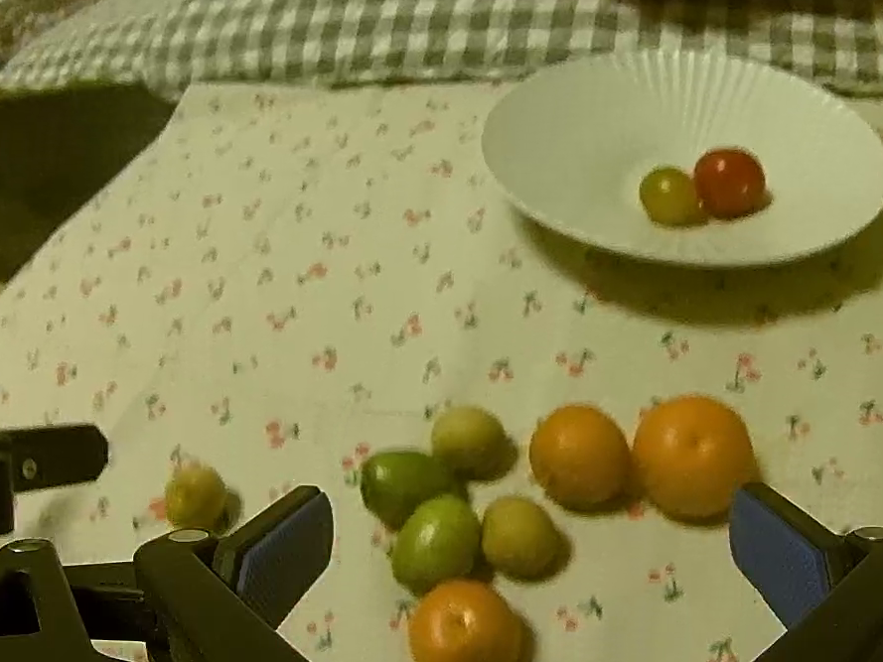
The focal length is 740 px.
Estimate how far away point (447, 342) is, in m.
0.324
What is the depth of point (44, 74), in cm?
63.3
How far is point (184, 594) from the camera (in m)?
0.075
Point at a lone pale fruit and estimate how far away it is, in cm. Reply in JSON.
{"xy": [197, 493], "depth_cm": 25.6}
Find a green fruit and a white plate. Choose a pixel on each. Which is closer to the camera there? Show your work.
Green fruit: at (438, 541), depth ≈ 22.7 cm
White plate: at (582, 149), depth ≈ 40.0 cm
Comparison: 22.7 < 40.0
Closer: green fruit
